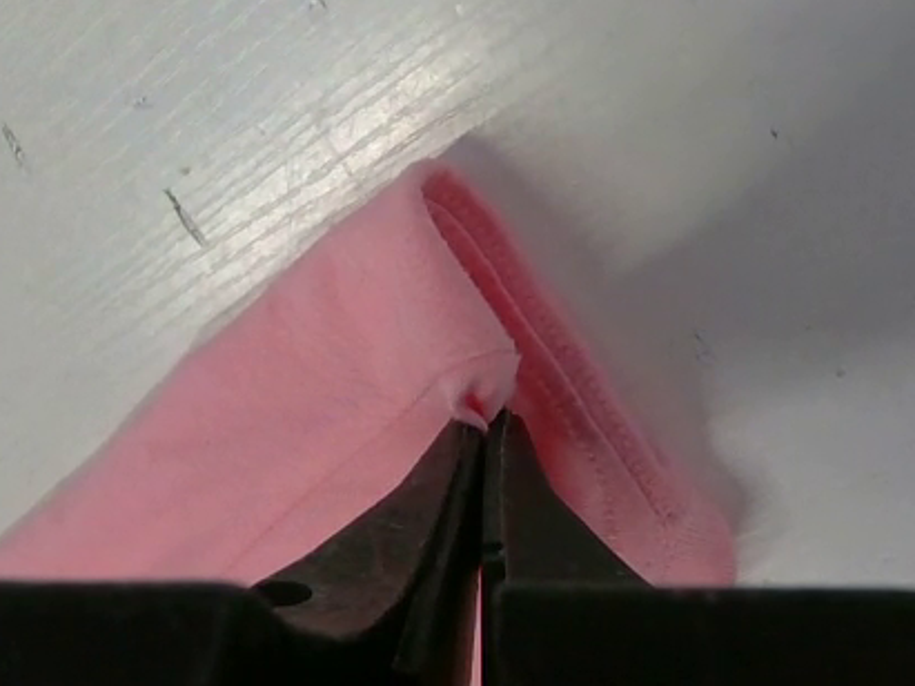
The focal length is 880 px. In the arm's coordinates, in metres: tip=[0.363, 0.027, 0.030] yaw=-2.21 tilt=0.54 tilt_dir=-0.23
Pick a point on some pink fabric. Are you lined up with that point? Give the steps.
Pink fabric: at (415, 324)
Spot straight below the gripper: (499, 413)
Offset right in the image ≈ -0.016 m
Offset up in the image ≈ 0.015 m
Image right, in the arm's axes = (cos(yaw), sin(yaw)) = (cos(-2.21), sin(-2.21)) = (-0.597, -0.803)
Image up, in the arm's axes = (-sin(yaw), cos(yaw)) = (0.803, -0.597)
Move = offset right × image right + offset up × image up = -0.016 × (-0.597, -0.803) + 0.015 × (0.803, -0.597) = (0.022, 0.004) m
Goal = tip + move = (0.363, 0.027) + (0.022, 0.004) = (0.385, 0.031) m
Length of the move = √(0.022² + 0.004²) = 0.022 m
Lined up (within 0.02 m)? 0.022 ≥ 0.02, so no
